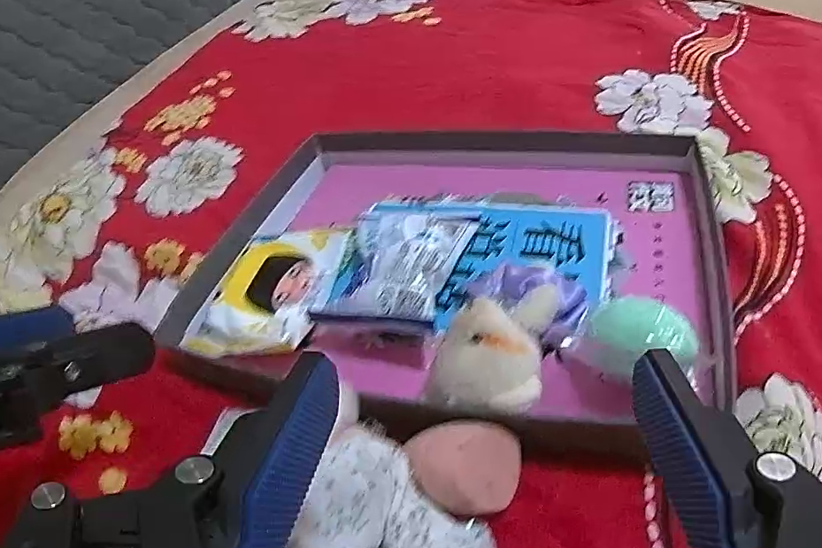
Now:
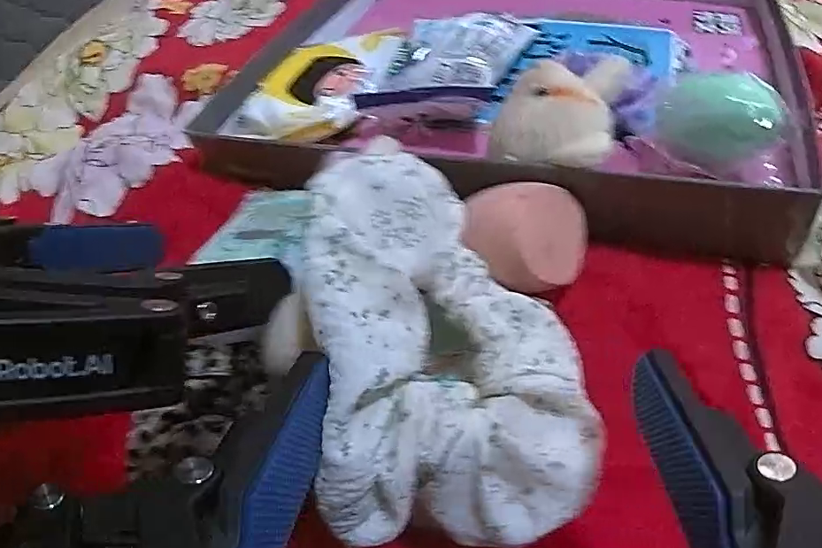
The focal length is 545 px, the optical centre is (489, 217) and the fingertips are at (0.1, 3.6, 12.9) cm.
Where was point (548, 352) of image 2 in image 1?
out of view
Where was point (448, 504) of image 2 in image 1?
out of view
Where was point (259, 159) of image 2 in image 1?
[227, 375]
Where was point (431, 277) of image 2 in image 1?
[379, 543]
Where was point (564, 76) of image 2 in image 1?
[496, 320]
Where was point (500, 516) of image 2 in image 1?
out of view
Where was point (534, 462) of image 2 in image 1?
out of view
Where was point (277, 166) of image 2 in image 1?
[243, 382]
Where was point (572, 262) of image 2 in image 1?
[508, 491]
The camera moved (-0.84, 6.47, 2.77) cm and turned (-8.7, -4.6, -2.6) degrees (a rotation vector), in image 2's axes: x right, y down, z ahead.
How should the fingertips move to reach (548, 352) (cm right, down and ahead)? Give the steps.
In image 1: out of view, so can't triangulate
Estimated depth ≈ 14.0 cm
Right of the camera = (x - centre x) × depth / focal length = (548 - 489) × 14.0 / 545 = 1.5 cm
Down from the camera = (y - centre y) × depth / focal length = (352 - 217) × 14.0 / 545 = 3.5 cm
Offset = (right, down, depth) - fingertips = (1.5, 3.5, 14.0) - (0.1, 3.6, 12.9) = (1.4, -0.1, 1.1) cm
If I closed now, would that point be between the fingertips? maybe
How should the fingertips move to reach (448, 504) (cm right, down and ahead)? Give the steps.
In image 1: out of view, so can't triangulate
Estimated depth ≈ 11.7 cm
Right of the camera ≈ -1.0 cm
Down from the camera ≈ 6.8 cm
Offset = (right, down, depth) - fingertips = (-1.0, 6.8, 11.7) - (0.1, 3.6, 12.9) = (-1.1, 3.2, -1.2) cm
If I closed now, would that point be between the fingertips? no
